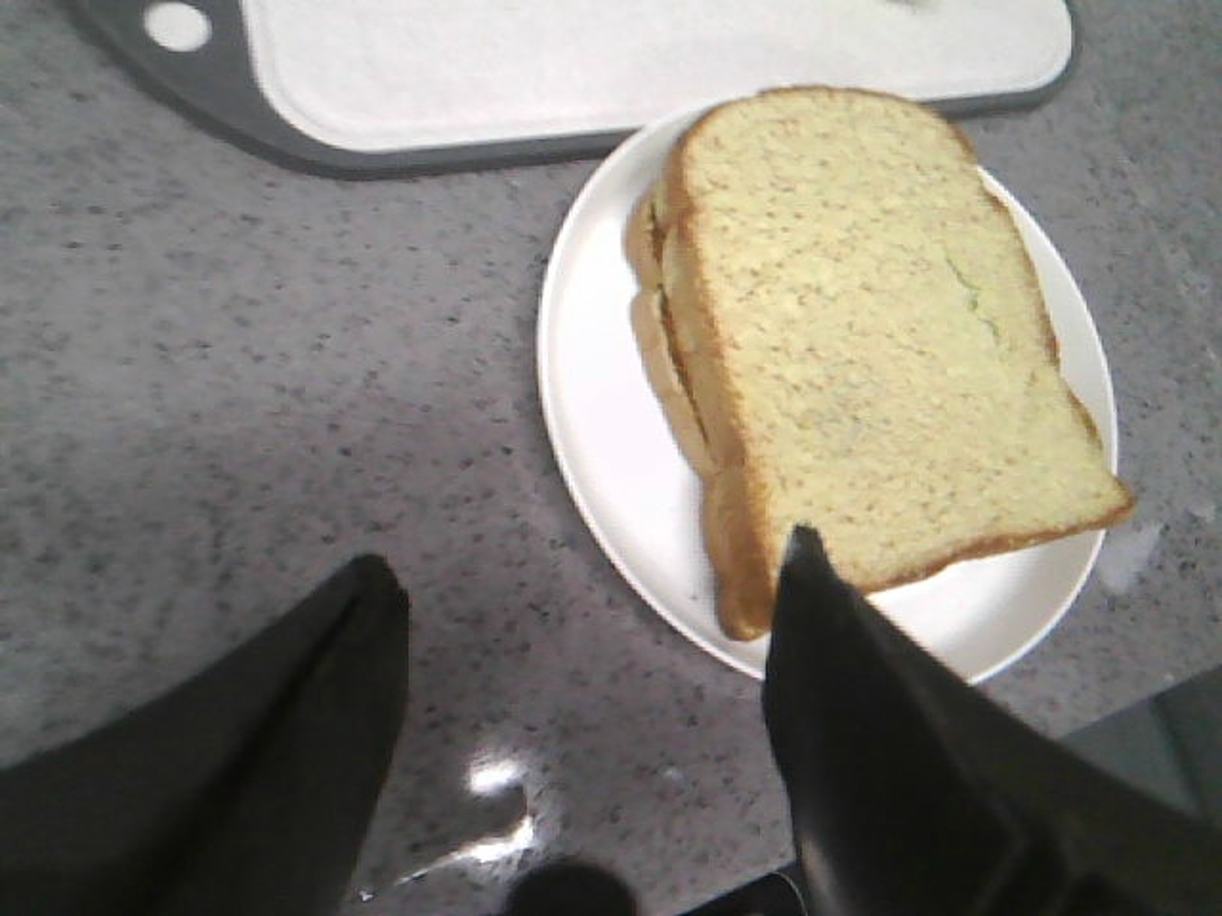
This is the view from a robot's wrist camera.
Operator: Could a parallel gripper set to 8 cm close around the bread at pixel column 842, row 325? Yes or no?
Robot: no
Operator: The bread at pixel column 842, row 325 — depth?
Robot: about 25.2 cm
